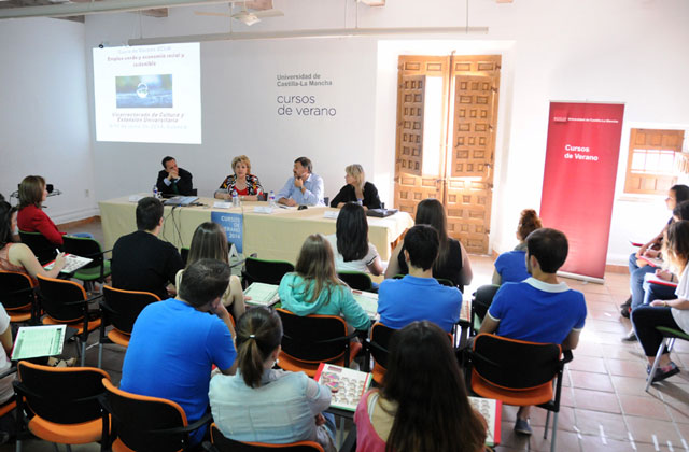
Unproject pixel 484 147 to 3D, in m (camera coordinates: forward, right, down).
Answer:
(6.79, 1.84, -1.02)

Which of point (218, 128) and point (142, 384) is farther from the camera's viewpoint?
point (218, 128)

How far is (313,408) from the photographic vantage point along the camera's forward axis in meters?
1.80

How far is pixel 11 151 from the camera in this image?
7.27 m

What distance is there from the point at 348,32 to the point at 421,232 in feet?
13.7

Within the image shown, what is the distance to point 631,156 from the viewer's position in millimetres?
6191

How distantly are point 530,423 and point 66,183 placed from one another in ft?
25.1

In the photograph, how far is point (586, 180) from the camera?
558 centimetres

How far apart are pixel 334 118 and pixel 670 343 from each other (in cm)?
464

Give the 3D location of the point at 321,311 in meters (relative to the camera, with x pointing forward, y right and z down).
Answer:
(2.73, -0.12, 0.45)

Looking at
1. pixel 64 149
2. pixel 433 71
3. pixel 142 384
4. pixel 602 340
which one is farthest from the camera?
pixel 64 149

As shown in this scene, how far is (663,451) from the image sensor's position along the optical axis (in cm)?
285

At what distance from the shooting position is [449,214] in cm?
720

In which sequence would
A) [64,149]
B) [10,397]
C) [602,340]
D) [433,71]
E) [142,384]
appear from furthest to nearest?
[64,149], [433,71], [602,340], [10,397], [142,384]

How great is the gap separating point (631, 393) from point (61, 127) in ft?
26.8

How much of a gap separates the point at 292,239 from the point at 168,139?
138 inches

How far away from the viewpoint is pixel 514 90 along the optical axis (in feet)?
20.4

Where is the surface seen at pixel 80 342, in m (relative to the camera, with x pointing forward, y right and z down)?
(3.73, -1.90, 0.84)

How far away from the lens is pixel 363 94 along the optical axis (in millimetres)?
6840

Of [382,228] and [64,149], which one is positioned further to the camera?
[64,149]

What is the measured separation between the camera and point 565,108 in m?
5.54

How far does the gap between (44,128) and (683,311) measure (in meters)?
8.19

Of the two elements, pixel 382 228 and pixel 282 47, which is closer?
pixel 382 228
